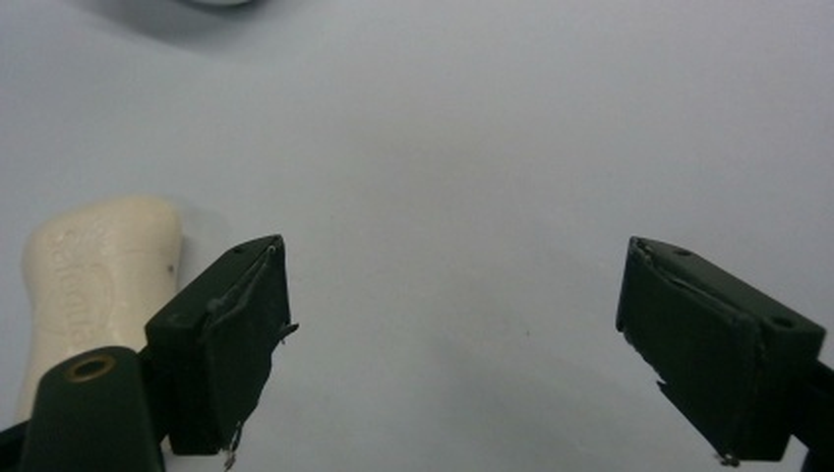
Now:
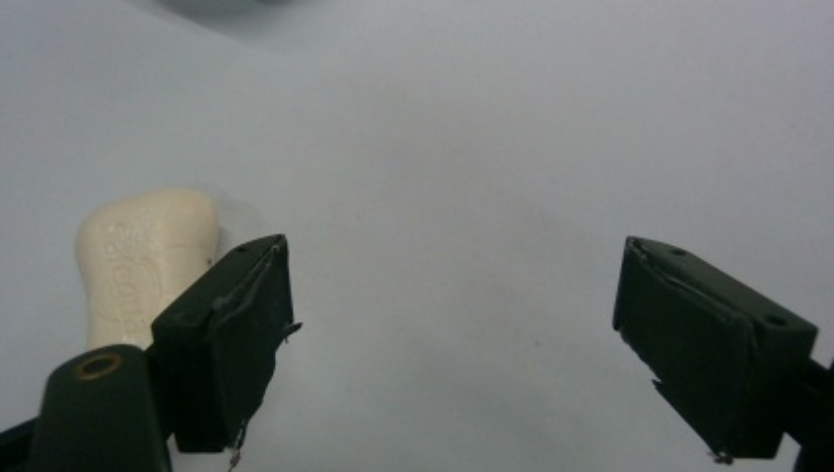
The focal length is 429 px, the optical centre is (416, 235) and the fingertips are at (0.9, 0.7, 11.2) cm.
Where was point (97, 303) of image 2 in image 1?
[42, 316]
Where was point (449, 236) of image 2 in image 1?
[433, 236]
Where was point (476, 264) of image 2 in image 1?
[465, 263]
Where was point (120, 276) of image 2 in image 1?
[69, 285]
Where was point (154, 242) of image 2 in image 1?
[107, 248]
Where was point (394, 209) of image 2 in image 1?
[371, 210]
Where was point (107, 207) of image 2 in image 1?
[59, 217]
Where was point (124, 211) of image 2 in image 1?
[76, 218]
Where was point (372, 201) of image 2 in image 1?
[348, 203]
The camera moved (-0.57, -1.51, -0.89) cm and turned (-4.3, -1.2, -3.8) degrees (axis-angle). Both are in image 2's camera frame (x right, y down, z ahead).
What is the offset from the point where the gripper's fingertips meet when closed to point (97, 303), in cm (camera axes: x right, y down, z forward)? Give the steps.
In image 1: (42, 316)
Lens distortion: small
Corrected for the turn = (42, 316) rotated by (4.3, 1.2, 3.8) degrees = (57, 258)
Disparity in y = 258 − 303 = -45 px
Pixels from centre = 258 − 235 = 23 px
Depth = (focal length × move down − pixels from centre × move ahead) / disparity = (429 × (-1.51) − 23 × (-0.89)) / (-45) = (-647.79 − (-20.47)) / (-45) = -627.32 / (-45) = 13.9 cm
Right of the camera = (x − centre x) × depth / focal length = (97 − 416) × 13.9 / 429 = -10.3 cm
Down from the camera = (y − centre y) × depth / focal length = (303 − 235) × 13.9 / 429 = 2.2 cm
From the fingertips = (right, down, depth) − fingertips = (-10.3, 2.2, 13.9) − (0.9, 0.7, 11.2) = (-11.2, 1.5, 2.7) cm
Would the fingertips close on that exact spot? no
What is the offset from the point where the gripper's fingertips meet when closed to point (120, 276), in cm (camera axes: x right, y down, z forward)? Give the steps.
In image 1: (69, 285)
Lens distortion: small
Corrected for the turn = (69, 285) rotated by (4.3, 1.2, 3.8) degrees = (83, 230)
Disparity in y = 230 − 276 = -46 px
Pixels from centre = 230 − 235 = -5 px
Depth = (focal length × move down − pixels from centre × move ahead) / disparity = (429 × (-1.51) − (-5) × (-0.89)) / (-46) = (-647.79 − 4.45) / (-46) = -652.24 / (-46) = 14.2 cm
Right of the camera = (x − centre x) × depth / focal length = (120 − 416) × 14.2 / 429 = -9.8 cm
Down from the camera = (y − centre y) × depth / focal length = (276 − 235) × 14.2 / 429 = 1.4 cm
From the fingertips = (right, down, depth) − fingertips = (-9.8, 1.4, 14.2) − (0.9, 0.7, 11.2) = (-10.7, 0.7, 3.0) cm
Would the fingertips close on that exact spot? no
